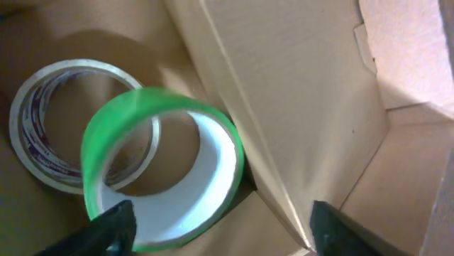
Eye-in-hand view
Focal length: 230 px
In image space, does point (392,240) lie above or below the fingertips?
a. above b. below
b. below
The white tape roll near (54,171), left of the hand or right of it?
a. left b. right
a. left
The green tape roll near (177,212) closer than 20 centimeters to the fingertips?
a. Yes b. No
a. Yes
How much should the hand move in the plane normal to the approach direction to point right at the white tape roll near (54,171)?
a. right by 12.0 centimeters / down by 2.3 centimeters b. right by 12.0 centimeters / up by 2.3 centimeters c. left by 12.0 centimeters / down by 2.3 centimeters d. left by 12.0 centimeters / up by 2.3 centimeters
c. left by 12.0 centimeters / down by 2.3 centimeters
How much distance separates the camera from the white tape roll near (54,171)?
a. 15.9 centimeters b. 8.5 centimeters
a. 15.9 centimeters
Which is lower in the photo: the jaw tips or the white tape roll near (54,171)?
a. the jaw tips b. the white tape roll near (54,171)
a. the jaw tips
